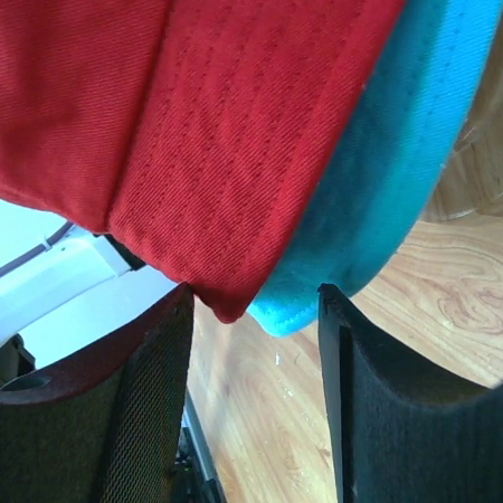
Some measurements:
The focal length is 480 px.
Question: Which way should I push the red hat at <129, 95> to get it farther from the brim at <395, 145>: left or right, from the camera's view?
Answer: left

Question: In a swap of the brim at <395, 145> and the red hat at <129, 95>, is the brim at <395, 145>'s trip across the image toward the right or left?
Answer: left

